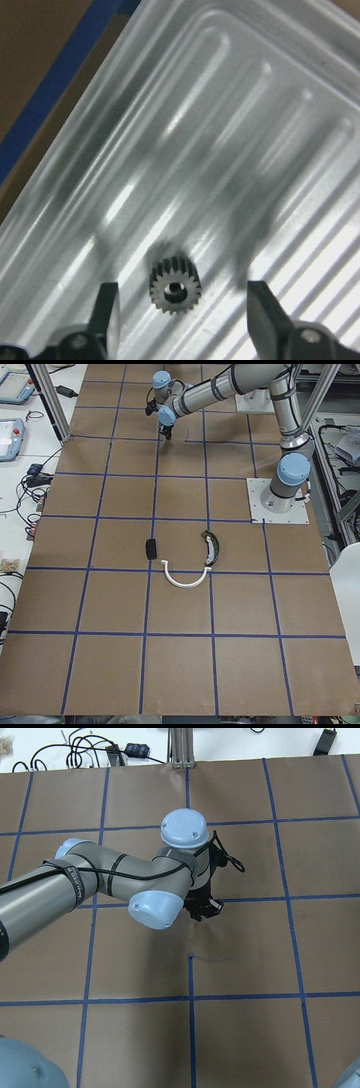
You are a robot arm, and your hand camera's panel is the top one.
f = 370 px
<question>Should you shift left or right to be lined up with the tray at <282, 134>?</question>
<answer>right</answer>
